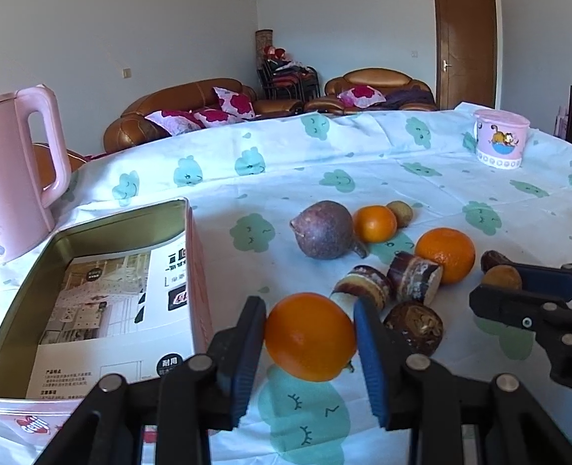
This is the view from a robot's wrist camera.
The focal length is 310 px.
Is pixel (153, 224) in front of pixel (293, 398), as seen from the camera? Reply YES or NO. NO
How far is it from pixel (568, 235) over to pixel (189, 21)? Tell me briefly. It's about 3.7 metres.
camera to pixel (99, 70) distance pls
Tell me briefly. Approximately 1.9 metres.
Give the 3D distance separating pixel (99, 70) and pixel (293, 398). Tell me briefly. Around 2.8 metres, point to point.
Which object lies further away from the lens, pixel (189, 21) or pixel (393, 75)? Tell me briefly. Pixel (393, 75) is the farther one.
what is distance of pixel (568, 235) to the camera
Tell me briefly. Pixel (568, 235) sits about 0.2 metres away.
